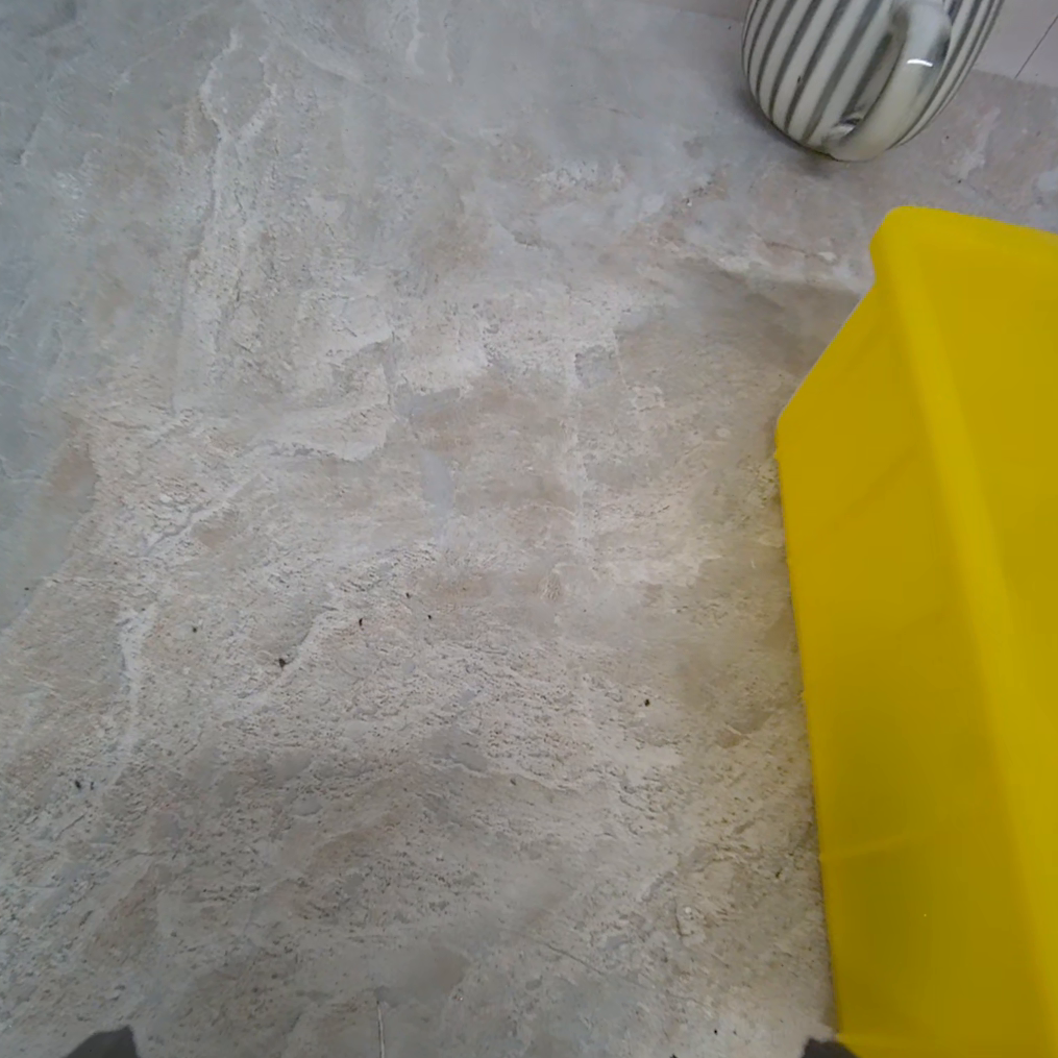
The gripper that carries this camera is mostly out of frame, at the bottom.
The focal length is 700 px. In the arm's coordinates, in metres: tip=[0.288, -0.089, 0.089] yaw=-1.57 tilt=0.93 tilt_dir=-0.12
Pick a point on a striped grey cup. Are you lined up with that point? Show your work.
Striped grey cup: pixel (852, 67)
Where the gripper would land if lowered straight down: (433, 1014)
Gap right in the picture ≈ 0.151 m
Gap up in the picture ≈ 0.314 m
Picture right, in the arm's axes = (cos(yaw), sin(yaw)) = (cos(-1.57), sin(-1.57)) = (0.001, -1.000)
Picture up, in the arm's axes = (-sin(yaw), cos(yaw)) = (1.000, 0.001)
Move = gap right · picture right + gap up · picture up = 0.151 · (0.001, -1.000) + 0.314 · (1.000, 0.001) = (0.314, -0.151) m
Goal = tip + move = (0.288, -0.089) + (0.314, -0.151) = (0.602, -0.240) m
Distance to move = √(0.314² + (-0.151)²) = 0.348 m
Lined up (within 0.02 m)? 0.348 ≥ 0.02, so no
